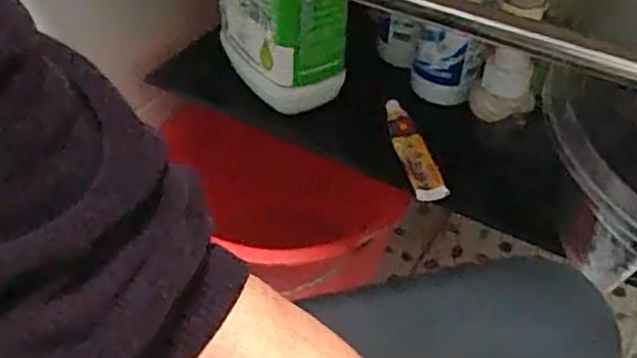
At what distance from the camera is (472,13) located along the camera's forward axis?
1.240 feet

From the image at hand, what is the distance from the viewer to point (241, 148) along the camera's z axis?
2.493 feet

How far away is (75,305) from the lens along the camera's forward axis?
254 mm

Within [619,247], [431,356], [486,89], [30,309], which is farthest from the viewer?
[486,89]

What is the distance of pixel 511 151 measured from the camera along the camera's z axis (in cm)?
63.0

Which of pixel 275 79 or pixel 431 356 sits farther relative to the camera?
pixel 275 79

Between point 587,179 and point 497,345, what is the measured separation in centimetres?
12.4

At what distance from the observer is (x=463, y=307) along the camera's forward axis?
1.285 feet

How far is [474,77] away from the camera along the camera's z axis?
647mm

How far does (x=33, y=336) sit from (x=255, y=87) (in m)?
0.44

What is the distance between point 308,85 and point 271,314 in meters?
0.34

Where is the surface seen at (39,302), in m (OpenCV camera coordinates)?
(-0.102, 0.045, 0.248)

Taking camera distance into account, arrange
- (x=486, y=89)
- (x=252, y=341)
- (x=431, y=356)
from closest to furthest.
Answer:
(x=252, y=341) → (x=431, y=356) → (x=486, y=89)

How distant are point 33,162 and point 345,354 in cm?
17.2

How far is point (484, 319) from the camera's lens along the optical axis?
1.281ft

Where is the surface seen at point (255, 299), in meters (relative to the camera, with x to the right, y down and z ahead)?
(-0.030, 0.057, 0.323)

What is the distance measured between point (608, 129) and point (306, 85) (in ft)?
0.90

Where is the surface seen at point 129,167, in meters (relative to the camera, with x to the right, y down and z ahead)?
(-0.072, -0.005, 0.260)

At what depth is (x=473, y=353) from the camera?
382 millimetres

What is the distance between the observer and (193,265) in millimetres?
272

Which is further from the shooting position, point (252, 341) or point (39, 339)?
point (252, 341)

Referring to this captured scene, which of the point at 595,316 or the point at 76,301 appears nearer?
the point at 76,301

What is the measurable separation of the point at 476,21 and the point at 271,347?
0.677 ft
